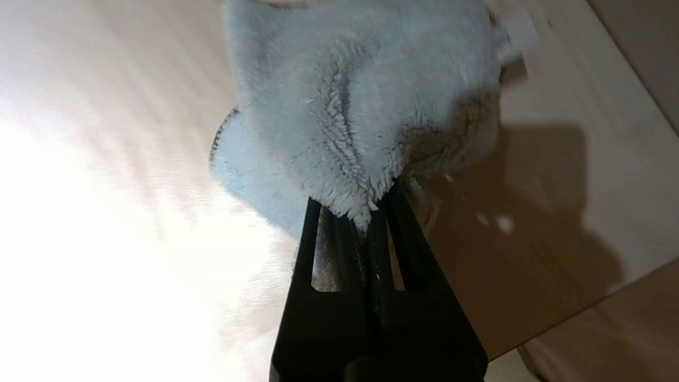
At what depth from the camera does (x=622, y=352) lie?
214 mm

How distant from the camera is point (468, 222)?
22.6 cm

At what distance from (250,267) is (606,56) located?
242mm

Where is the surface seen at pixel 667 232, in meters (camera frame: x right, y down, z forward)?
(0.182, 0.023, 0.219)

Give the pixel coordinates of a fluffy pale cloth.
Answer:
(355, 98)

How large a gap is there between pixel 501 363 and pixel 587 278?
0.07m

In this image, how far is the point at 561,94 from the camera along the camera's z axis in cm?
22.8

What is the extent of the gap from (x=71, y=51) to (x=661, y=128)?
14.33 inches

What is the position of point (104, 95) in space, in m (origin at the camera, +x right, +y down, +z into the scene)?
(-0.152, -0.062, 0.244)

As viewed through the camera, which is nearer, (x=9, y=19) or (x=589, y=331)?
(x=589, y=331)

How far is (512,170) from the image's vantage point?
0.23 m

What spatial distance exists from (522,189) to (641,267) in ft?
0.25

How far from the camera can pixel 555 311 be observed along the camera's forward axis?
219 millimetres

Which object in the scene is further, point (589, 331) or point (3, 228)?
point (3, 228)

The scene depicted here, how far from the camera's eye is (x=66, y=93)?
0.805 ft

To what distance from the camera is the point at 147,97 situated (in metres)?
0.24

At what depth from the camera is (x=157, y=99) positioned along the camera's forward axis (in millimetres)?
241
